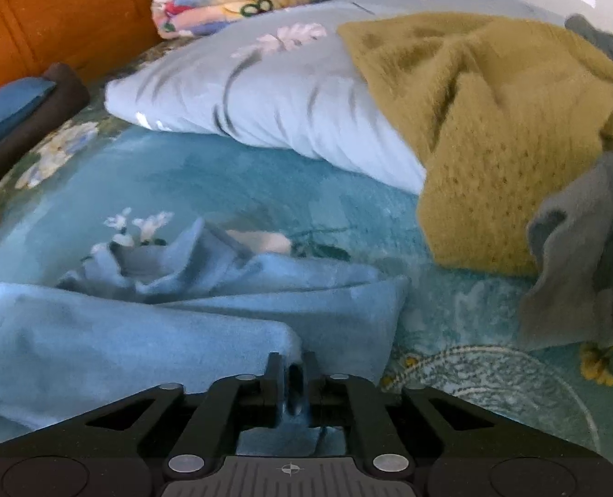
Okay, the point at [242, 117] versus the point at [468, 263]: which one's closer to the camera?
1. the point at [468, 263] 2. the point at [242, 117]
1

What distance separates the point at [206, 278] from the camera?
1. 0.32 m 2. 0.50 m 3. 0.14 m 4. 0.21 m
4

distance camera the point at [454, 10]
1. 0.39 m 2. 0.57 m 3. 0.81 m 4. 1.17 m
2

